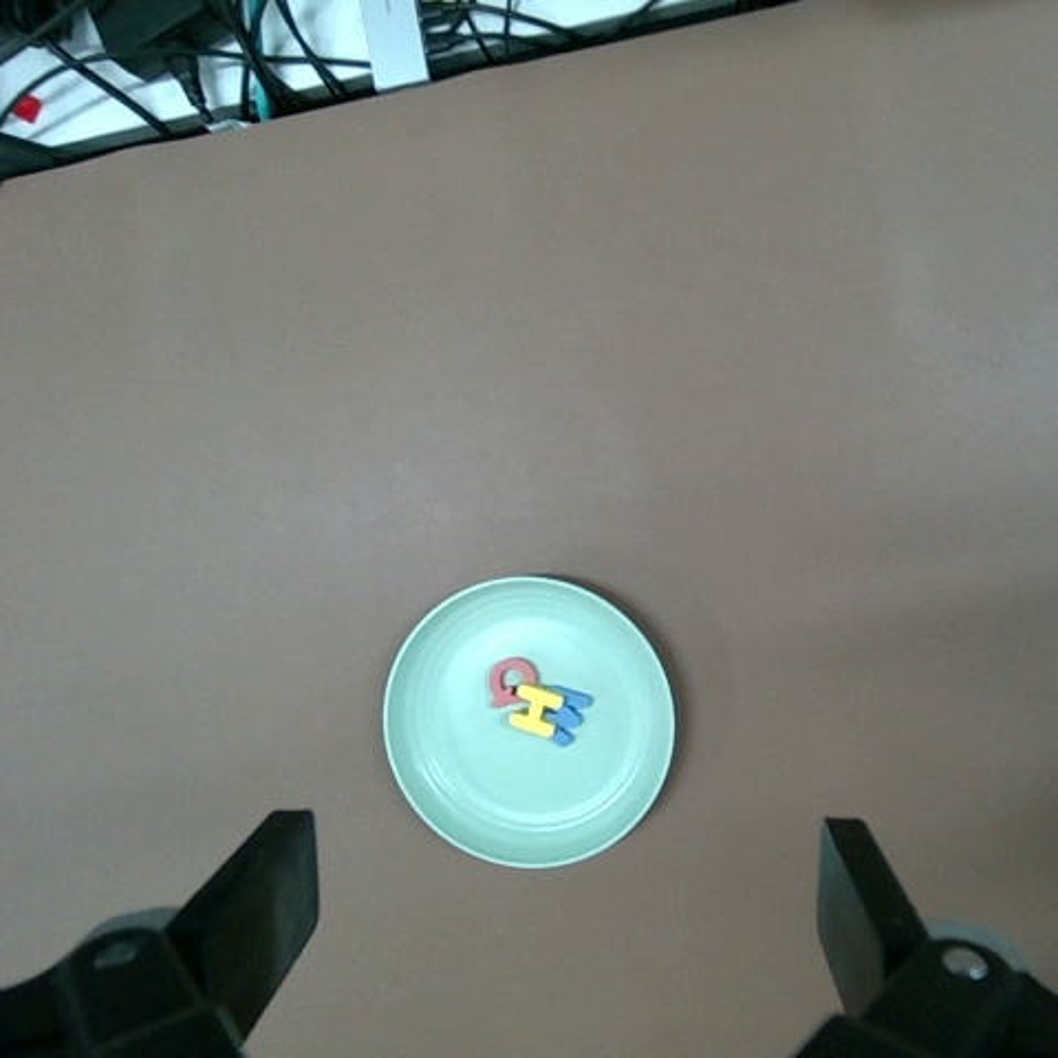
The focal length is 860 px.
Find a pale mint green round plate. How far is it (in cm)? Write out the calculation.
Position in the image: (516, 799)
Opposite edges: (384, 722), (673, 722)
Span in pixels = 673 - 384 = 289 px
Actual span ≈ 19.8 cm
Depth = focal length * actual span / span in pixels = 860 * 19.8 / 289 = 58.9 cm
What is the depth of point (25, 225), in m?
0.619
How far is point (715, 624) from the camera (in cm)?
59.0
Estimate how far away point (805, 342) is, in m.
0.579
